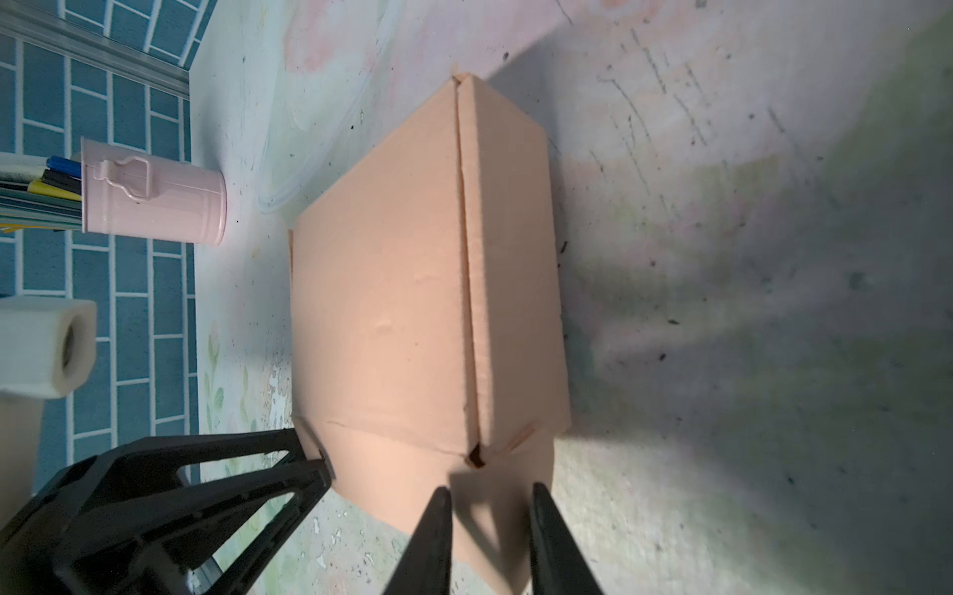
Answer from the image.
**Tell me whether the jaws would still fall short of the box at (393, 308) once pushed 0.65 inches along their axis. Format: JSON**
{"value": true}

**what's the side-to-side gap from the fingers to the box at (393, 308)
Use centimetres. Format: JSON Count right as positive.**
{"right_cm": -3.1}

